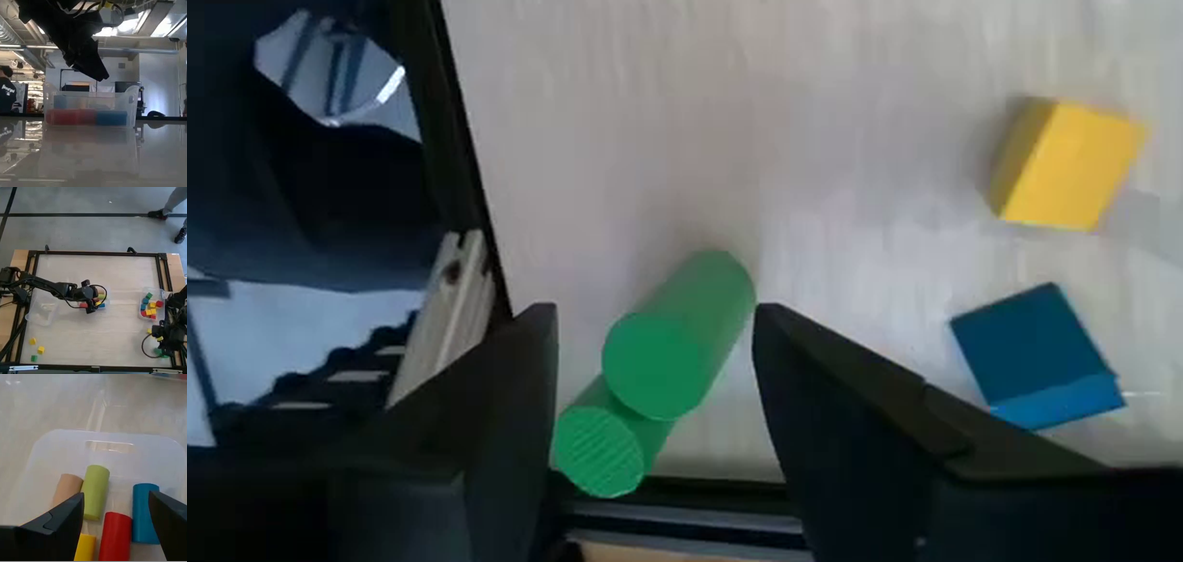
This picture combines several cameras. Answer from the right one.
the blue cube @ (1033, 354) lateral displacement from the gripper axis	Right by 11.1 cm.
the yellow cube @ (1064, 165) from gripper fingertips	12.5 cm.
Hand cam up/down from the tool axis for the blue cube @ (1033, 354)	Down.
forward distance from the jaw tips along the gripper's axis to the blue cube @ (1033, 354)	5.6 cm.
